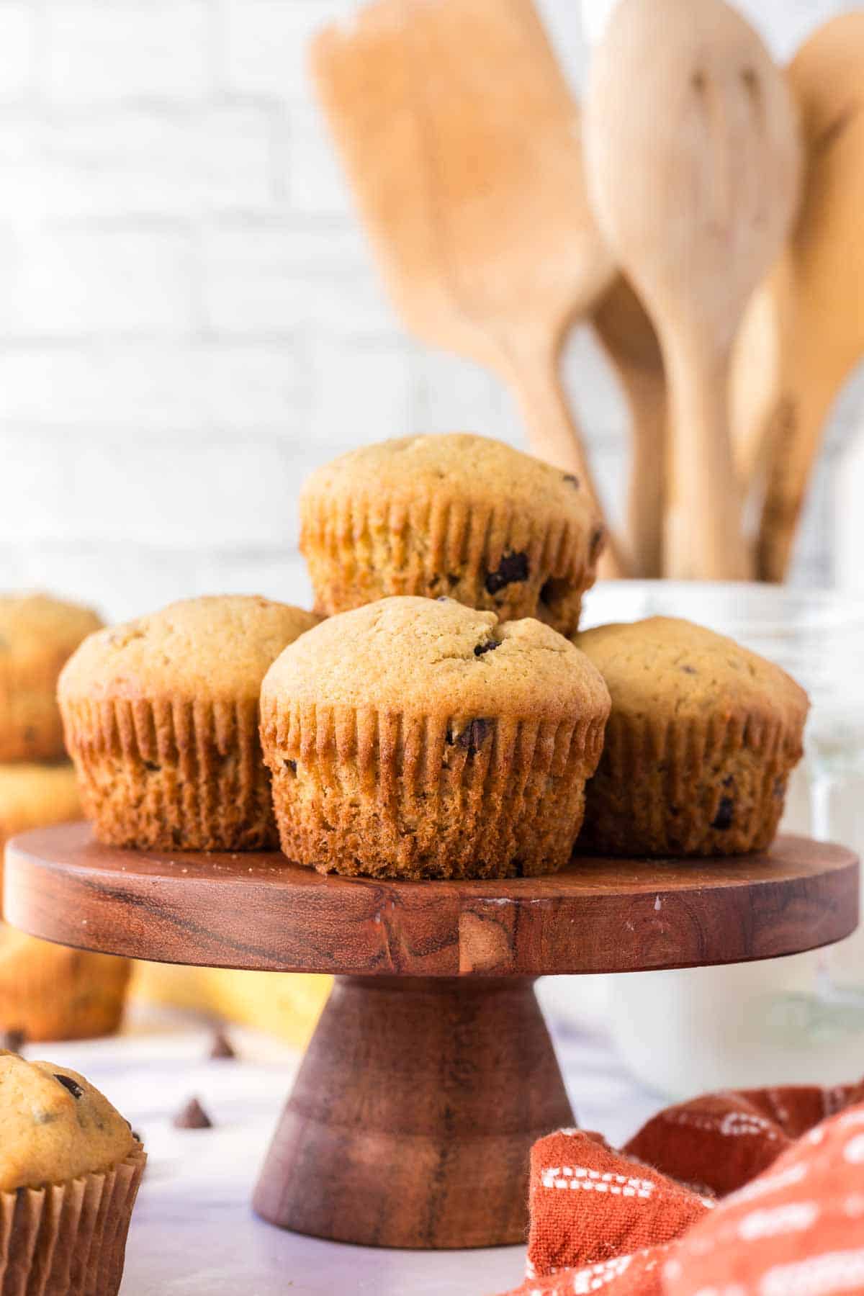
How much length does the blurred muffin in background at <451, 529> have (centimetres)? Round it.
Looks like 7 cm.
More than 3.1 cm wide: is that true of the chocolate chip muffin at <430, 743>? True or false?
true
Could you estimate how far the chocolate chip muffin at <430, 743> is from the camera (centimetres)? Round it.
I'd say 50 cm.
